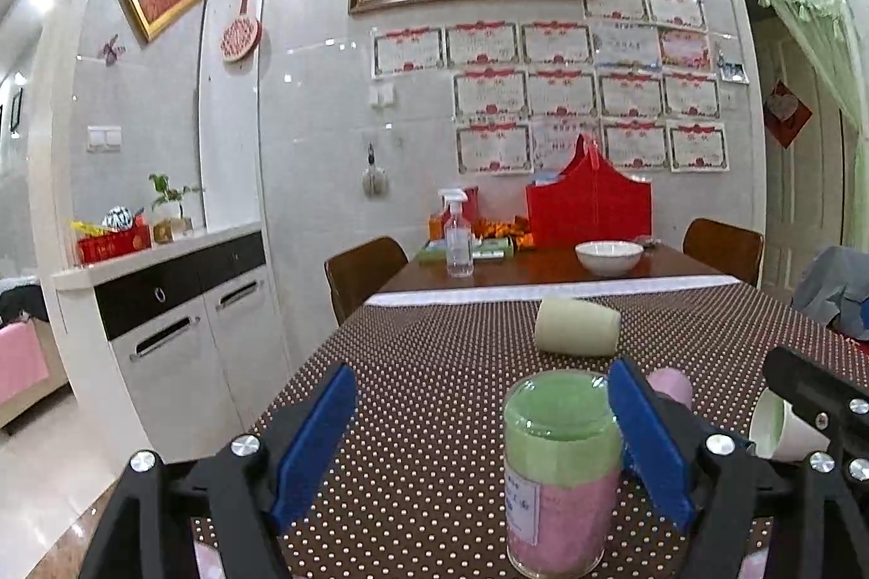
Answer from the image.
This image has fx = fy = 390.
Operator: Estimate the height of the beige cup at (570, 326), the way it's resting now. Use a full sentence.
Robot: In this pose, the height of the beige cup at (570, 326) is 0.074 meters.
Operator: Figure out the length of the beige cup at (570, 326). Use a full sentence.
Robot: The estimated length of the beige cup at (570, 326) is 0.109 meters.
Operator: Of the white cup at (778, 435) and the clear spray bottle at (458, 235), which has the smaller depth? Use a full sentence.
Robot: Comparing how far the white cup at (778, 435) and the clear spray bottle at (458, 235) are from the camera, the nearer is the white cup.
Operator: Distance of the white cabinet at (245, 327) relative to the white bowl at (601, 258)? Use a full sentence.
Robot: The distance separating the white bowl at (601, 258) and the white cabinet at (245, 327) is roughly 1.259 meters.
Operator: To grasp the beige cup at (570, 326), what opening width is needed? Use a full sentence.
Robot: The beige cup at (570, 326) measures 0.072 meters across.
